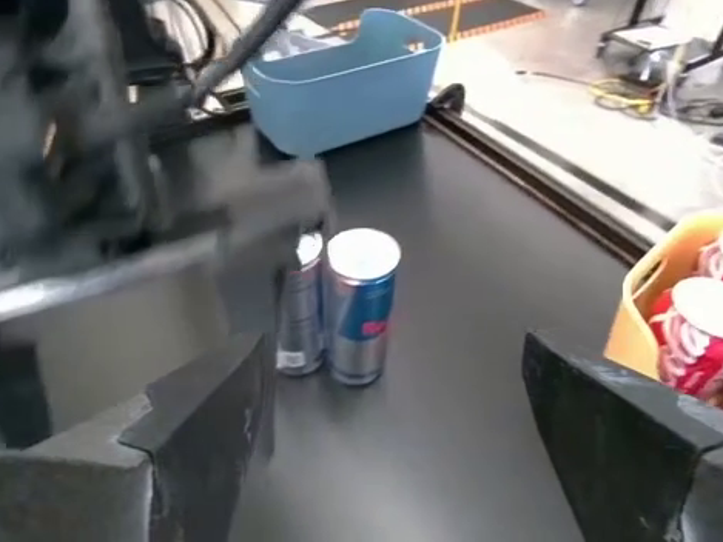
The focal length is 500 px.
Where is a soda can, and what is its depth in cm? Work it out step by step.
Location: (364, 250)
Endpoints: (329, 306), (392, 306)
Apparent size = 392 − 329 = 63 px
Physical size ≈ 4.8 cm
Depth = focal length × physical size / apparent size = 500 × 4.8 / 63 = 38.1 cm
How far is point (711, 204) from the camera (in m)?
2.000
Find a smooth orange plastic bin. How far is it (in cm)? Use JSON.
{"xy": [666, 265], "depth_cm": 41.4}
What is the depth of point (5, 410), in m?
0.179
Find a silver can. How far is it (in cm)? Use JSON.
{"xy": [299, 333], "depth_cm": 41.0}
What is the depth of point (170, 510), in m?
0.066
